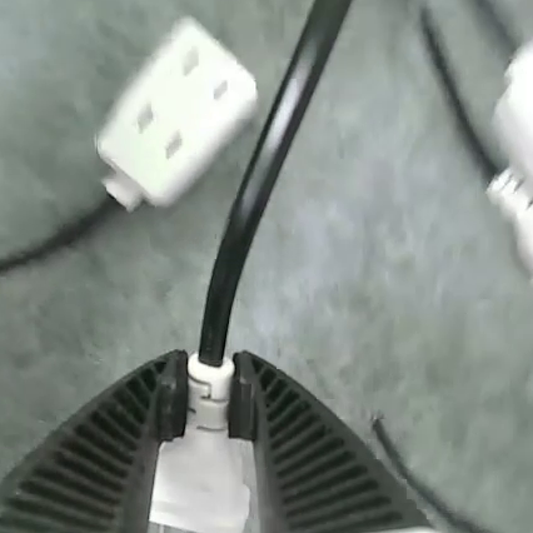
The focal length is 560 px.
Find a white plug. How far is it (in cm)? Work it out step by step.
Location: (188, 103)
Edges: (110, 192), (229, 51)
Apparent size = √((229 - 110)² + (192 - 51)²) = 185 px
True size ≈ 6.0 cm
Depth = focal length × true size / apparent size = 560 × 6.0 / 185 = 18.2 cm
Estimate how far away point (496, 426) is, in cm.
21.0
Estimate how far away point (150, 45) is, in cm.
19.4
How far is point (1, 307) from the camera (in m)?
0.198
